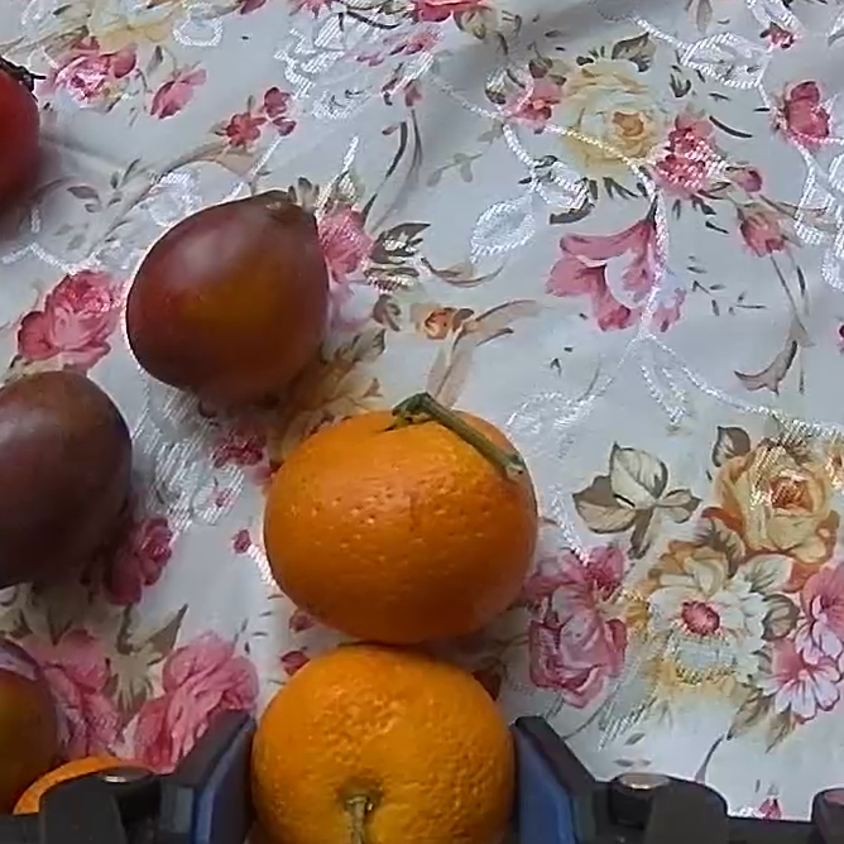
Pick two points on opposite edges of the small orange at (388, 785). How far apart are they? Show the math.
True size ≈ 3.4 cm
Endpoints: (252, 767), (510, 801)
Size in pixels = √((510 - 252)² + (801 - 767)²) = 260 px
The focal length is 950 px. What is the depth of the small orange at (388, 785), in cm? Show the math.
Depth = focal length × true size / size in pixels = 950 × 3.4 / 260 = 12.4 cm
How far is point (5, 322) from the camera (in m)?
0.185
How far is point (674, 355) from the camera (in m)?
0.171
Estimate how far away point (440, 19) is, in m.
0.189
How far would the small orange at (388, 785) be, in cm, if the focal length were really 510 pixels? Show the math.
Depth = focal length × true size / size in pixels = 510 × 3.4 / 260 = 6.7 cm
